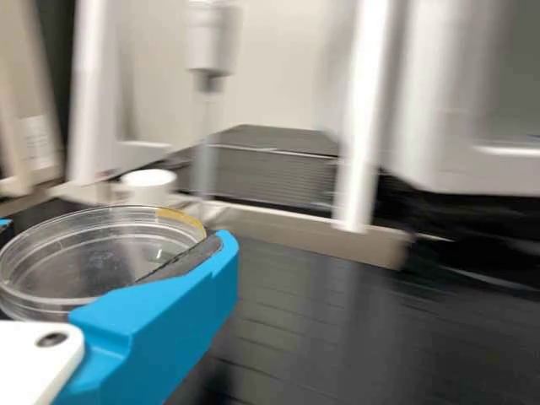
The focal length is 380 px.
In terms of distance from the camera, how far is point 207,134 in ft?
1.12

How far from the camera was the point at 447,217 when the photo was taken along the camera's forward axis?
0.30 metres

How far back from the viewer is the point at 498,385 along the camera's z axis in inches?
7.51

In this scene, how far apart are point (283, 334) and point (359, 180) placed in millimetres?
155

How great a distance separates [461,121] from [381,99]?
0.225ft

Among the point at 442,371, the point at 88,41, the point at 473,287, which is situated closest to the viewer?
the point at 442,371

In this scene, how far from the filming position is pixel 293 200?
0.43 meters

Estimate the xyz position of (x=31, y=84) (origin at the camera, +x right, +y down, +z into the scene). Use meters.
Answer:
(-0.230, -0.113, 0.369)

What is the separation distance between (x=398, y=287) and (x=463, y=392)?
91 mm

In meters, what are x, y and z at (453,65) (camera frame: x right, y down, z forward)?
(0.127, -0.095, 0.265)

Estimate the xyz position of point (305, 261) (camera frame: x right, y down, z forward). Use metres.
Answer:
(0.028, 0.046, 0.298)

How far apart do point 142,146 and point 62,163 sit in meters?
0.09

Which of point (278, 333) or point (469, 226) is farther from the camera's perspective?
point (469, 226)

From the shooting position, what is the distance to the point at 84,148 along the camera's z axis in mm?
400

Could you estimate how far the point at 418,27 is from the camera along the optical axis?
0.29 m

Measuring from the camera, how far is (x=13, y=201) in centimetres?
39.8

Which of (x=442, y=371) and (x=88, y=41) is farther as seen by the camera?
(x=88, y=41)

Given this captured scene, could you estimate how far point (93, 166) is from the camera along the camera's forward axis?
1.342ft

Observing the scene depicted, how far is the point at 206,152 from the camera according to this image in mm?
345

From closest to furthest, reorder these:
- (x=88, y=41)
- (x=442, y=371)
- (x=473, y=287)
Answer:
(x=442, y=371) < (x=473, y=287) < (x=88, y=41)

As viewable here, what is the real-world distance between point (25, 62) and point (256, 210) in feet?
0.86

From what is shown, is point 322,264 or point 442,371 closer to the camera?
point 442,371

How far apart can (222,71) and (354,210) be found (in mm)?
163
